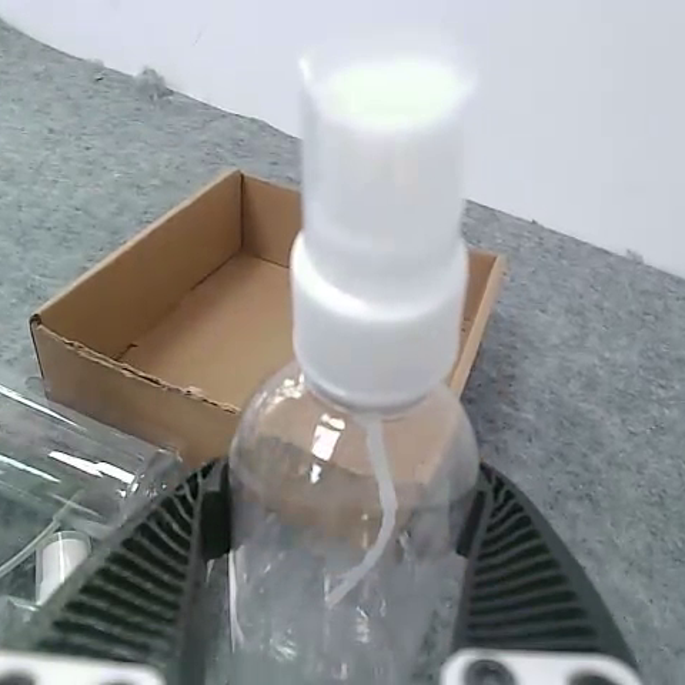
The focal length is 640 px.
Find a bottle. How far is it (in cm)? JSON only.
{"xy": [56, 460], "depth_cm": 24.0}
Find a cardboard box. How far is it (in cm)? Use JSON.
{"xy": [163, 338], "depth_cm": 31.1}
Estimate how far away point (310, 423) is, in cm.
10.5
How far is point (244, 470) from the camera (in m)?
0.115
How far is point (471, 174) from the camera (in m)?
0.459
